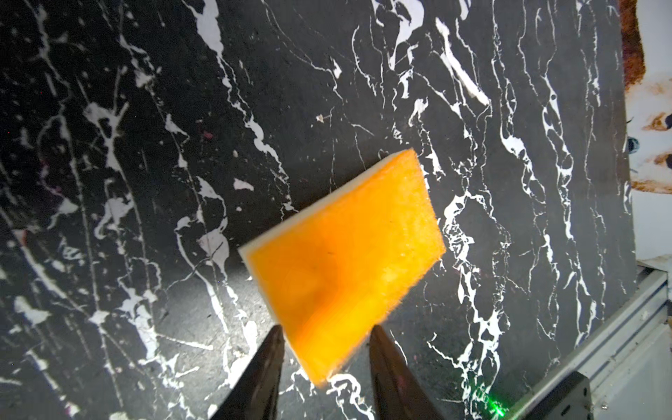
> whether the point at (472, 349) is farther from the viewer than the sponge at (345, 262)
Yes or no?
yes
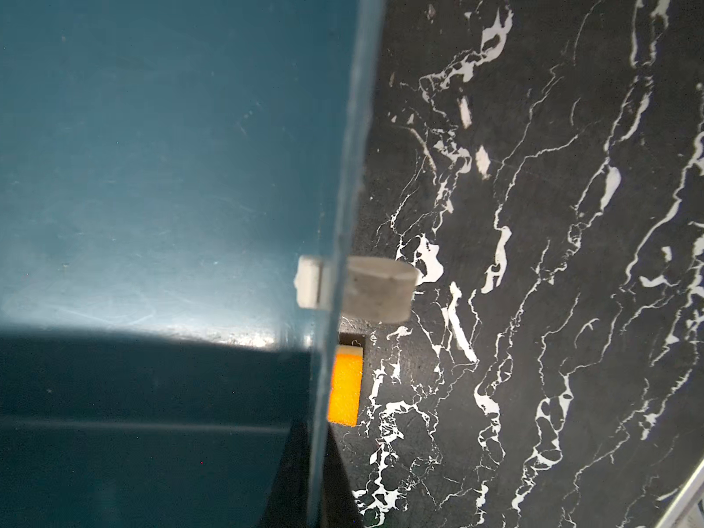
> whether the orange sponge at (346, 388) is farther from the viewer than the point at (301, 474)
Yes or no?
yes
